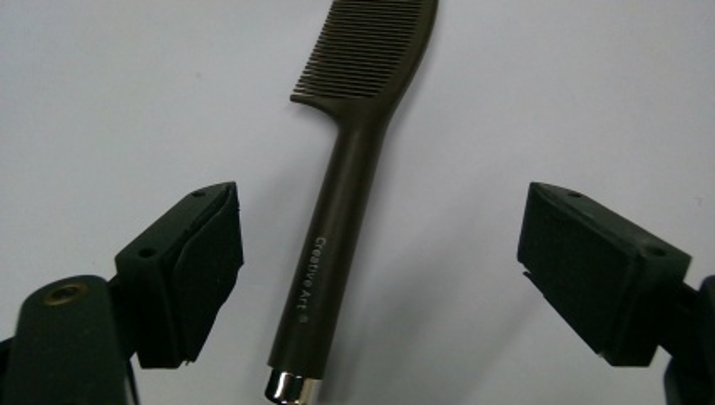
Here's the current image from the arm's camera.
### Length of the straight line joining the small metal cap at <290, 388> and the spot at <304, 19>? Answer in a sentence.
distance from the small metal cap at <290, 388> to the spot at <304, 19> is roughly 0.165m

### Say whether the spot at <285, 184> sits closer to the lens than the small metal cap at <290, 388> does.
No

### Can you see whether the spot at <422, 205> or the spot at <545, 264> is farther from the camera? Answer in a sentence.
Comparing how far the spot at <422, 205> and the spot at <545, 264> are from the camera, the farther is the spot at <422, 205>.

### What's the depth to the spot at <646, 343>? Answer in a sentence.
In this image, the depth of the spot at <646, 343> is roughly 0.069m.

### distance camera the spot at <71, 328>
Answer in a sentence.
The spot at <71, 328> appears at a camera distance of 0.054m.

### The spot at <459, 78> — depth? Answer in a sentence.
Measured from the camera, the spot at <459, 78> is 0.166m away.

